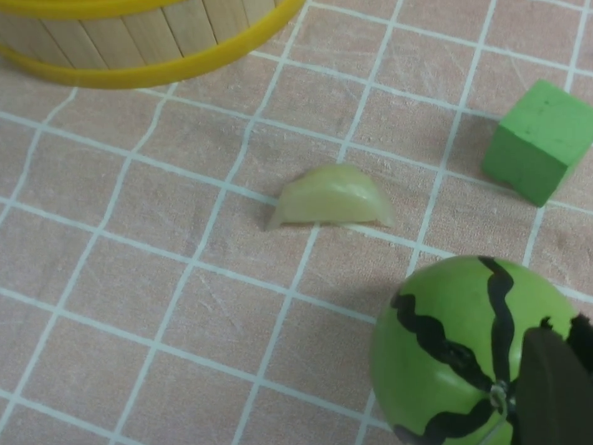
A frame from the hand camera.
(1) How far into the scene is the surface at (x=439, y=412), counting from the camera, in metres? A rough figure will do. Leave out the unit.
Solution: 0.17
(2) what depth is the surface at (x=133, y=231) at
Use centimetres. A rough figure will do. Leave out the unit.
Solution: 28
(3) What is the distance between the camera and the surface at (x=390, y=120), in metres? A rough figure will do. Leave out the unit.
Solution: 0.29
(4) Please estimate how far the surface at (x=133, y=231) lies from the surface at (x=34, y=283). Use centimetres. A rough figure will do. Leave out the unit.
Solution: 5
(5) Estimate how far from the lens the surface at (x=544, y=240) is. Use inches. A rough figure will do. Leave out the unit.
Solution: 10
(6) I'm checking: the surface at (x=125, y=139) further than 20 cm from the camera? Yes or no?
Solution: yes
